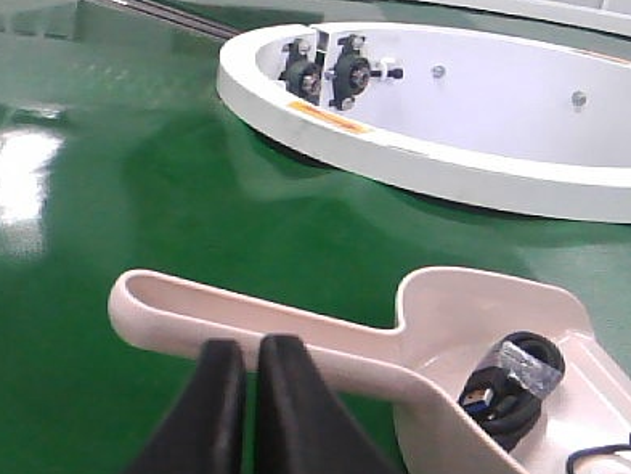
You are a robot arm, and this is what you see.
Prompt: Is it the surface at (299, 45) or the surface at (15, 407) that's farther from the camera?
Response: The surface at (299, 45)

Prompt: The surface at (530, 16) is how far from the camera?
Response: About 165.0 centimeters

Prompt: Which is nearer to the camera, would you say: the surface at (352, 371) or the surface at (252, 111)?
Response: The surface at (352, 371)

Prompt: Let me know the depth of the surface at (215, 378).
Response: About 11.4 centimeters

Prompt: How far is the surface at (511, 93) located from the surface at (530, 16)?
Response: About 56.1 centimeters

